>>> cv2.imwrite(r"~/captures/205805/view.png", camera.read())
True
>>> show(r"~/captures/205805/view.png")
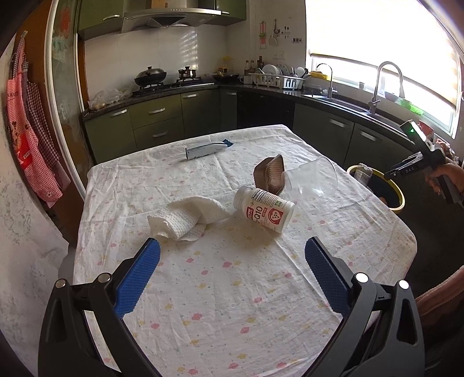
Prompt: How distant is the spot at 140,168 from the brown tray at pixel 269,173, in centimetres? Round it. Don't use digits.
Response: thirty centimetres

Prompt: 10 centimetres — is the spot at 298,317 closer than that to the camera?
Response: nope

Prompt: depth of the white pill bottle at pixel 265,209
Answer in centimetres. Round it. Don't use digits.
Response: twenty-three centimetres

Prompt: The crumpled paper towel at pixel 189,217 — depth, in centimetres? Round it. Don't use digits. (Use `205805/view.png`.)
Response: twenty-four centimetres

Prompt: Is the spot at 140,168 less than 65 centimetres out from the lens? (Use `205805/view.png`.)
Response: yep

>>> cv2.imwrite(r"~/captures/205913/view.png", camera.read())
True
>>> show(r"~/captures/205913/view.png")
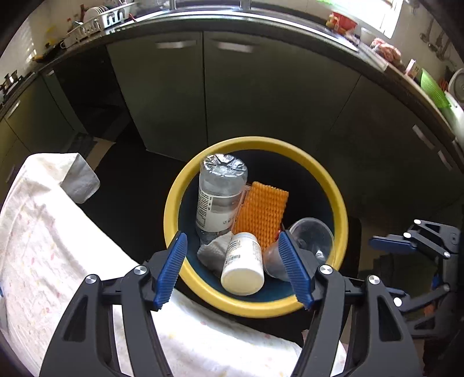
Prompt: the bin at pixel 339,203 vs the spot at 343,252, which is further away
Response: the bin at pixel 339,203

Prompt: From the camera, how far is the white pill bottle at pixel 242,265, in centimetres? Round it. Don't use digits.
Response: seventeen centimetres

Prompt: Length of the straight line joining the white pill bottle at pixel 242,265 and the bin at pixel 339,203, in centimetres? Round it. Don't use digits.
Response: fifteen centimetres

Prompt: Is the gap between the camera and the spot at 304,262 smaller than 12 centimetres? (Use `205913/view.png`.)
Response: yep

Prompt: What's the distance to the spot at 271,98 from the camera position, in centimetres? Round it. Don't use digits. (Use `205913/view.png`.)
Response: forty-four centimetres

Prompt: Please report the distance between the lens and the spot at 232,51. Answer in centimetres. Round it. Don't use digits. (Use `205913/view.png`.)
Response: thirty-four centimetres

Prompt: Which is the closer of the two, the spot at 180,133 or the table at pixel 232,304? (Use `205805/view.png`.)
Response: the table at pixel 232,304

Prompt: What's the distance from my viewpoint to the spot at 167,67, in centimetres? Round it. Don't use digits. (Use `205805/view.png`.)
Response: one hundred fifty-one centimetres

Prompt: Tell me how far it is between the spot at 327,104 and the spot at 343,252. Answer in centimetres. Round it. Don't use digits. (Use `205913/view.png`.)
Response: thirty-nine centimetres

